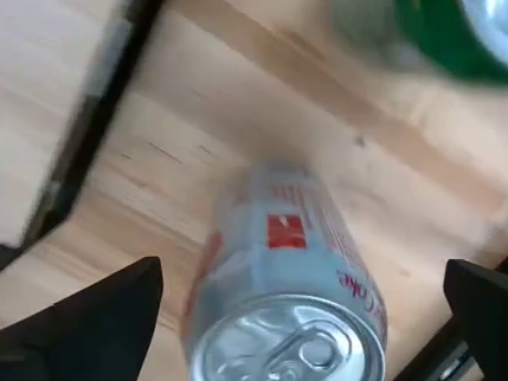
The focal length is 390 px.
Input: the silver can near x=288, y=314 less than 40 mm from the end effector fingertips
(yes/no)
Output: Yes
